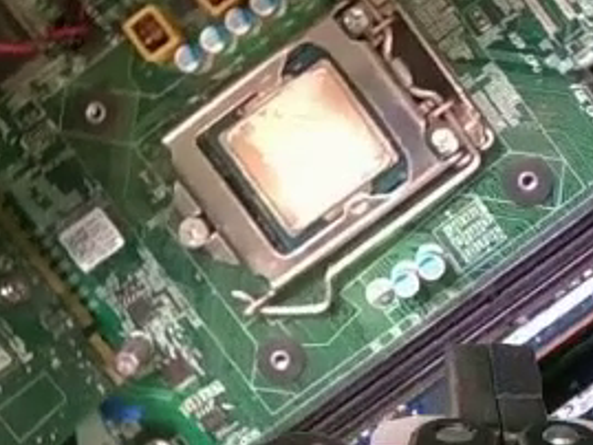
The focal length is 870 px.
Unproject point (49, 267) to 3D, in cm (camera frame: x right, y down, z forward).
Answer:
(-5.9, 1.0, 22.2)

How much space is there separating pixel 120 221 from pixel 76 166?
0.017m

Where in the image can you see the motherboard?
[45,133]

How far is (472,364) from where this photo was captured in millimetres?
162

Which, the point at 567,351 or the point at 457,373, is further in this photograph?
the point at 567,351

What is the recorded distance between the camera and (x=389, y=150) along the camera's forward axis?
20.6 cm

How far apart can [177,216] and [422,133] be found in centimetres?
6.3

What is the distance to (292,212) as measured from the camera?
21.1cm

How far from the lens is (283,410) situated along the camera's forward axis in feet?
0.731

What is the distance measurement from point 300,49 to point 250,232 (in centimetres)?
4.5

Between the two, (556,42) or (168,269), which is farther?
(168,269)

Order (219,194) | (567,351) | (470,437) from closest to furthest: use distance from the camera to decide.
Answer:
1. (470,437)
2. (567,351)
3. (219,194)

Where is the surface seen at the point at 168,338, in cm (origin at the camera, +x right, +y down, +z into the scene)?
(-3.1, 2.8, 22.4)

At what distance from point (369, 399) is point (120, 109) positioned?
92mm

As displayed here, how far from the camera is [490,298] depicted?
0.205 m

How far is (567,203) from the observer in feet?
0.677

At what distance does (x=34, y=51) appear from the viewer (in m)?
0.216

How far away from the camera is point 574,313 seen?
7.55 inches
